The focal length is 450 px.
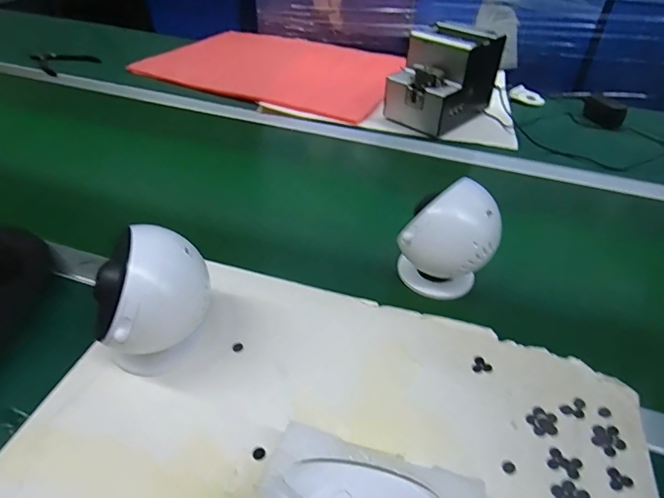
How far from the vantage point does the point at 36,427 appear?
37.1cm

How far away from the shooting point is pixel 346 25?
3.782 ft

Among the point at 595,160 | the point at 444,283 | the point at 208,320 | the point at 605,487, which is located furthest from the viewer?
the point at 595,160

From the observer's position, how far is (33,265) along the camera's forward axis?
1.587 ft

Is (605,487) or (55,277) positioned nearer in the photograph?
(605,487)

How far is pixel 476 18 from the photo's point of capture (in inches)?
41.17

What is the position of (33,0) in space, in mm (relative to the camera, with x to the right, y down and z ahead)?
(-1163, -965, 1764)

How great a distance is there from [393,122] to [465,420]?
1.993 feet

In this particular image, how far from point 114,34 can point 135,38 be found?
6.9 centimetres

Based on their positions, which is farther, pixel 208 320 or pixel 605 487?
pixel 208 320

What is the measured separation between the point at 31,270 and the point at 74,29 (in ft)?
3.312

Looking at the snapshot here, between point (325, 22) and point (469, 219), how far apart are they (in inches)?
36.42

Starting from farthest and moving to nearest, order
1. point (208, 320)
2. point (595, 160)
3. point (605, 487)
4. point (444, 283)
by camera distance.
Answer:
point (595, 160), point (444, 283), point (208, 320), point (605, 487)

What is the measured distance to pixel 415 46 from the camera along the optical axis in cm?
79.3

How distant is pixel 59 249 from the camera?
1.726 ft

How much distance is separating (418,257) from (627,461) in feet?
0.799

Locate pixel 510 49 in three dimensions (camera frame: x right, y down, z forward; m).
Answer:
(0.416, -0.463, 1.055)

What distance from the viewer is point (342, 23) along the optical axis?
1.154m

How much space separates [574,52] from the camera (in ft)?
3.404

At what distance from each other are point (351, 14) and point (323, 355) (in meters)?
0.973

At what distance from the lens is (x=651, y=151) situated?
31.90 inches

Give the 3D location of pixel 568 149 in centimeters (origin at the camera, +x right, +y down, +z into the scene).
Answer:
(41.9, -17.6, 80.2)

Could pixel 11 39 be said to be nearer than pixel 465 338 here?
No
